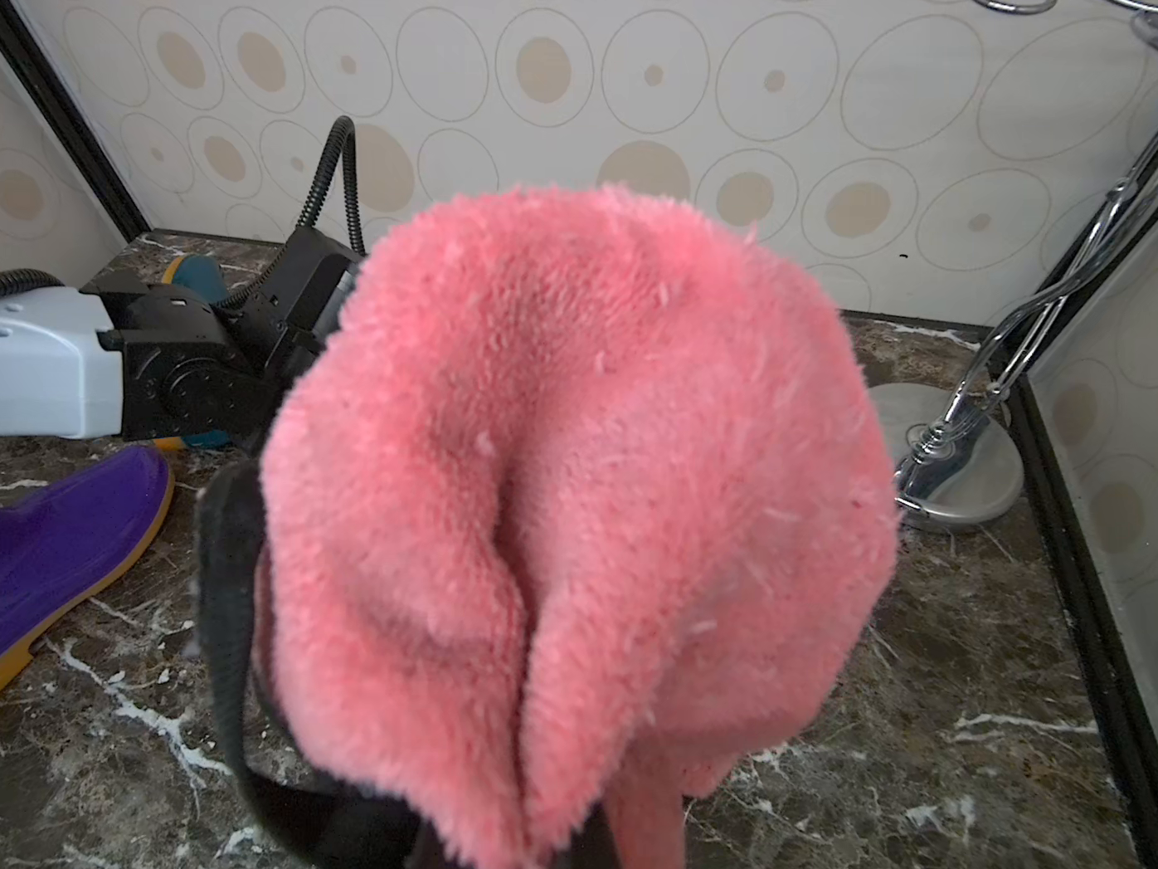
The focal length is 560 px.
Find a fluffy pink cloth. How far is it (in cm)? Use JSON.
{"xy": [581, 497], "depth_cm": 7.3}
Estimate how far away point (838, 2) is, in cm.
46.6
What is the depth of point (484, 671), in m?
0.070
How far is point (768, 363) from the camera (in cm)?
7.4
